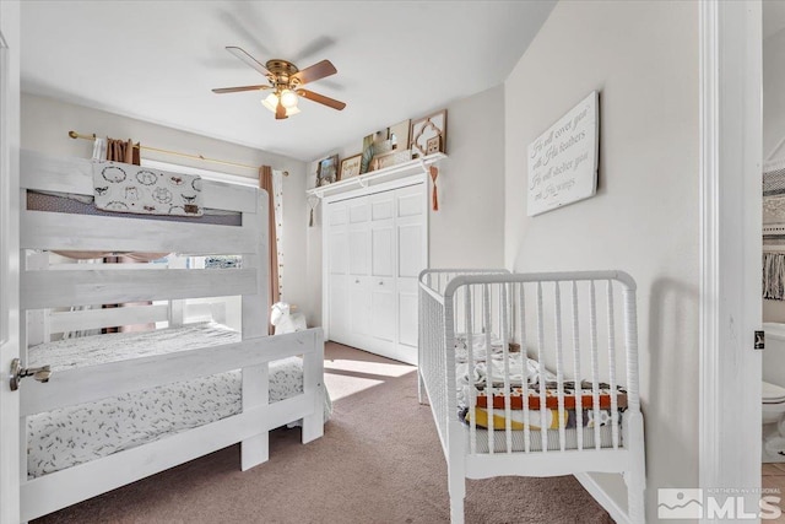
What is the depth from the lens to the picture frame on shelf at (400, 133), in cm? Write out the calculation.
Edges: (400, 121), (400, 150)
Physical size across the line of sight ≈ 28.9 cm
Size in pixels = 150 − 121 = 29 px
Focal length ≈ 340 px
Distance from the camera = focal length × physical size ÷ size in pixels = 340 × 28.9 ÷ 29 = 338.8 cm
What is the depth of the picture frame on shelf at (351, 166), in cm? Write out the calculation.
Edges: (360, 154), (340, 180)
Physical size across the line of sight ≈ 37.9 cm
Size in pixels = √((360 − 340)² + (180 − 154)²) = 33 px
Distance from the camera = focal length × physical size ÷ size in pixels = 340 × 37.9 ÷ 33 = 390.5 cm
